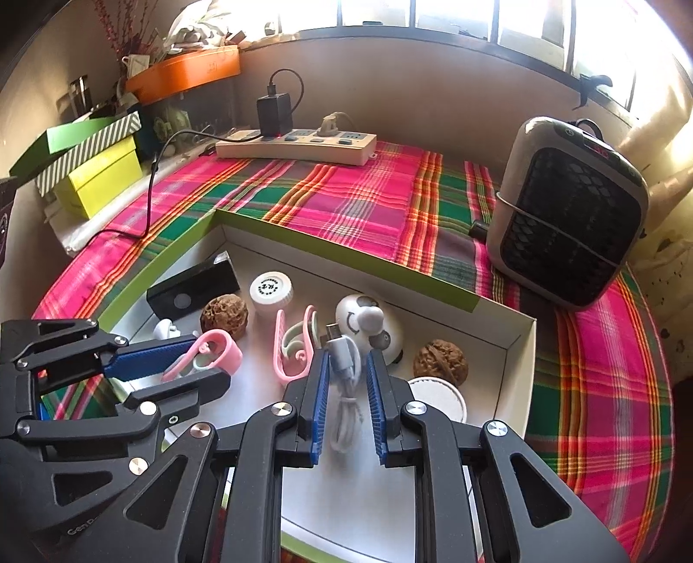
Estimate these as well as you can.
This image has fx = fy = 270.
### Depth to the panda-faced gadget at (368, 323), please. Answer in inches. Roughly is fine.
5

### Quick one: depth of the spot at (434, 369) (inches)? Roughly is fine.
5

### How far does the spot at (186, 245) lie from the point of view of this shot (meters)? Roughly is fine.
0.18

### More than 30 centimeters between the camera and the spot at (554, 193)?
nope

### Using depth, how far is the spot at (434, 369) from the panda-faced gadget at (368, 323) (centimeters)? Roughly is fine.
4

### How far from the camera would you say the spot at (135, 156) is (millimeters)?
337

